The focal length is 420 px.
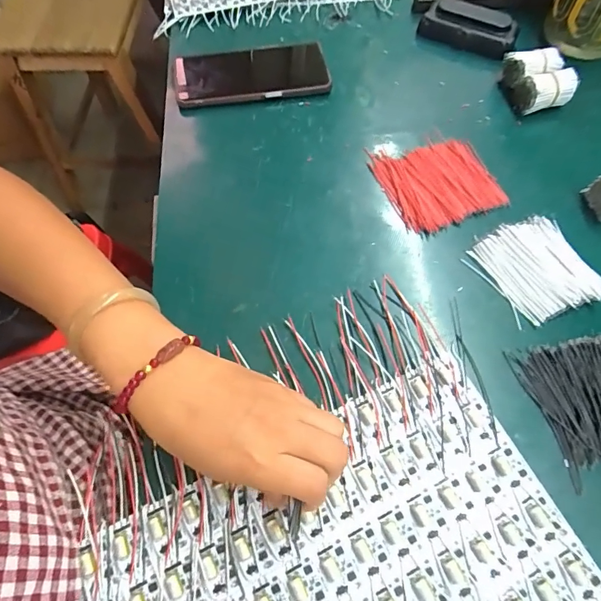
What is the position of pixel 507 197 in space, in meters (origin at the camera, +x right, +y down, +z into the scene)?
(0.193, -0.095, 0.390)

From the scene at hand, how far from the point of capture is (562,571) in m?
0.26

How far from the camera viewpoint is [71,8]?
1.10m

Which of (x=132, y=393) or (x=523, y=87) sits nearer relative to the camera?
(x=132, y=393)

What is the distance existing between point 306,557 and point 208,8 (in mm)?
572

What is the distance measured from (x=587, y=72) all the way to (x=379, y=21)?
23.4cm

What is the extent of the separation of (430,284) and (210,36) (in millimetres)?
385

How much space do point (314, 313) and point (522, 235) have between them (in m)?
0.19

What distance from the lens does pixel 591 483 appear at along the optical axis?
0.29 metres

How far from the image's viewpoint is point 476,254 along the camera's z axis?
36.4 centimetres

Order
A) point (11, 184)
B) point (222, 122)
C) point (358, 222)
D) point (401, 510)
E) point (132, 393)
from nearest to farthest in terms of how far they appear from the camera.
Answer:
point (132, 393)
point (401, 510)
point (11, 184)
point (358, 222)
point (222, 122)

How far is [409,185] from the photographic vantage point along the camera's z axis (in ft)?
1.28

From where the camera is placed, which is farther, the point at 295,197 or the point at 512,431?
the point at 295,197

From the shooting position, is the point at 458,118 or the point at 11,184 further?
the point at 458,118

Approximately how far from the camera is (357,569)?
266 millimetres

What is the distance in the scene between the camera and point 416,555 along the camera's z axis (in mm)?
269

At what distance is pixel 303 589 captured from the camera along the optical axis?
257 mm

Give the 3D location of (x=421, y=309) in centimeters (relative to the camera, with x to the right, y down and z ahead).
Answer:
(9.9, 0.7, 34.3)

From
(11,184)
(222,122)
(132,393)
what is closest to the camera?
(132,393)

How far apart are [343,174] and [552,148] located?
8.34 inches

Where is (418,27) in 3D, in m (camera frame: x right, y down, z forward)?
(0.135, -0.314, 0.482)

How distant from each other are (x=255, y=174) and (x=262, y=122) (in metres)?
0.07

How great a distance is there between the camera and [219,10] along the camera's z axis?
0.49 metres
